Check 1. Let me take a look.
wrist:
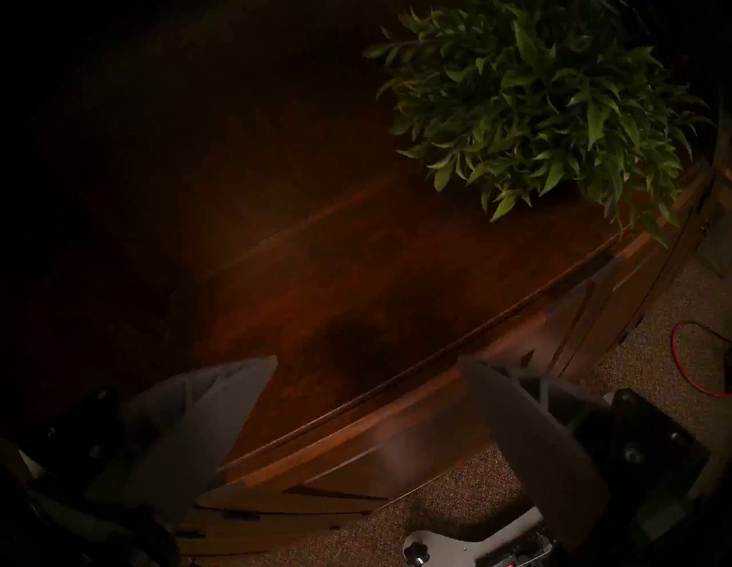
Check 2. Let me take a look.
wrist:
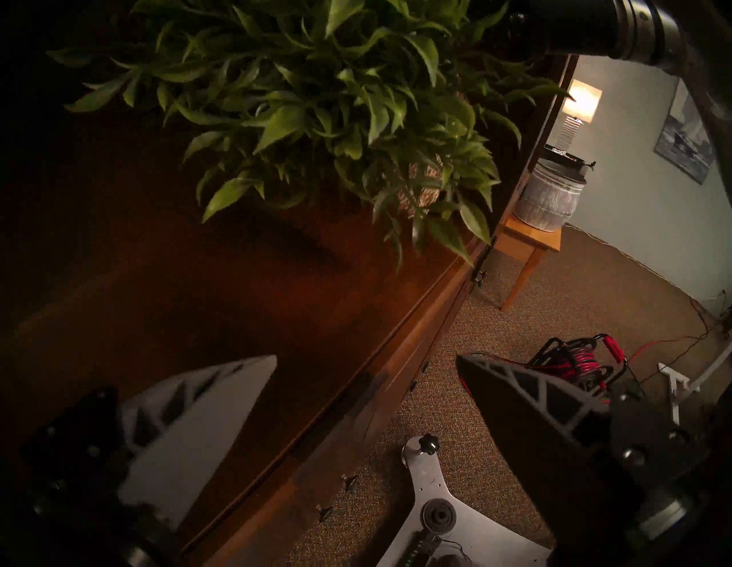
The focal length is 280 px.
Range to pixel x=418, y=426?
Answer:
About 37.8 inches.
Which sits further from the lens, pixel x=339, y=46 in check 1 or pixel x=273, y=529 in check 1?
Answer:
Pixel x=273, y=529 in check 1.
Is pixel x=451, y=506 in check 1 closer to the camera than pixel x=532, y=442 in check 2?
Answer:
No.
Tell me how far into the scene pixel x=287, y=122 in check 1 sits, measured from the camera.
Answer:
About 12.5 inches.
